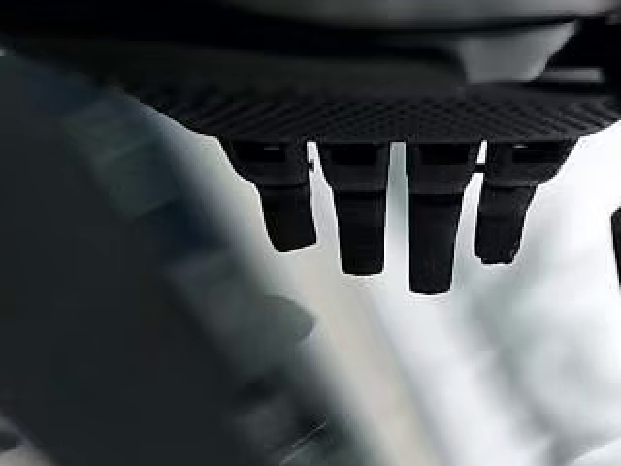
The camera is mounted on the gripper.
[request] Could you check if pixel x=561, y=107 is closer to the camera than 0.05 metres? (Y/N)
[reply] N
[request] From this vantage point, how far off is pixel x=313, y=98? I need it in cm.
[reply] Its depth is about 6.7 centimetres.
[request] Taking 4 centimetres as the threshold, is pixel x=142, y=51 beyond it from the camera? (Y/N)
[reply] Y
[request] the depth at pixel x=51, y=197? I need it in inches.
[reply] It's about 9.4 inches away.
